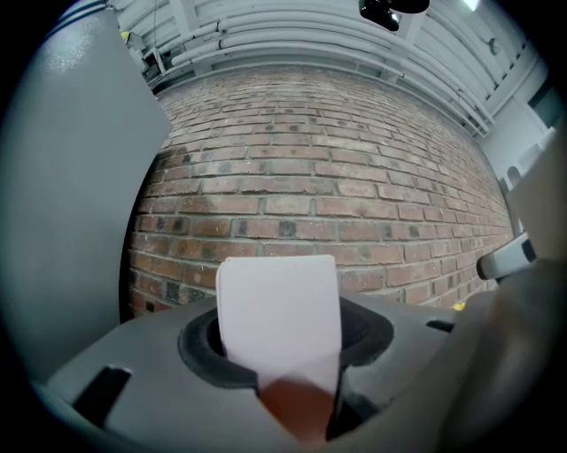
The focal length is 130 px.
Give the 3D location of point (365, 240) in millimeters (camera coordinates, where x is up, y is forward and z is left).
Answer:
(-38, 290, -191)

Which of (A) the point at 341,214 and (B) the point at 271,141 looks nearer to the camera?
(A) the point at 341,214

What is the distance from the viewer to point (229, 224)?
0.994ft

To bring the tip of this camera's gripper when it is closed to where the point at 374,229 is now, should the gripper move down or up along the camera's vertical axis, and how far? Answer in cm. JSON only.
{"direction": "up", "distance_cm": 4.0}

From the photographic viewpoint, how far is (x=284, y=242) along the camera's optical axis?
291 mm

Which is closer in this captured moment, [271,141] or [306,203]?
[306,203]

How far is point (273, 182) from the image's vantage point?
33.4 cm

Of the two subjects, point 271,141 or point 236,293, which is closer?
point 236,293

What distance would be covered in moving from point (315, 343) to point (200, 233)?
0.33 meters

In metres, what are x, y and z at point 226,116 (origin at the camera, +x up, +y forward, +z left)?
(0.442, 0.431, 0.240)

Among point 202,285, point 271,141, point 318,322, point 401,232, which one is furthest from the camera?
point 271,141

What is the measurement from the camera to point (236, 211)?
1.024ft

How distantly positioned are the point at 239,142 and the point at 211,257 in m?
0.35

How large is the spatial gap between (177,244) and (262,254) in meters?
0.23

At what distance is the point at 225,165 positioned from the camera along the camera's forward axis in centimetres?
35.4

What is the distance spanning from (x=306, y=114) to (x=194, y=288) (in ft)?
2.17

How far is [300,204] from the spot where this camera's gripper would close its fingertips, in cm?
23.1

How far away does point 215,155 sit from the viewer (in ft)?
1.20

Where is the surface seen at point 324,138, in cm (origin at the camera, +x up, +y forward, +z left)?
(28.1, 38.3, -12.9)

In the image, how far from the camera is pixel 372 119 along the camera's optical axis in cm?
43.4

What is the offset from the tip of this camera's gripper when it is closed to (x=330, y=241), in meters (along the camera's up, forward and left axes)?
(0.014, 0.180, -0.093)

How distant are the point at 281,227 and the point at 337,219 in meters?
0.13

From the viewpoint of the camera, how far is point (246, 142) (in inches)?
14.92

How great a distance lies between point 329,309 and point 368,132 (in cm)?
60.1

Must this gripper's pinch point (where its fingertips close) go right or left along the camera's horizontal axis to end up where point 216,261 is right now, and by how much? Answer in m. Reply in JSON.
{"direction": "left", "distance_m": 0.163}

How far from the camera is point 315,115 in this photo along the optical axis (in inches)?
16.63

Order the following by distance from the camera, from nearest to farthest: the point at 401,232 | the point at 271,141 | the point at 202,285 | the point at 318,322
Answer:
the point at 318,322, the point at 202,285, the point at 401,232, the point at 271,141
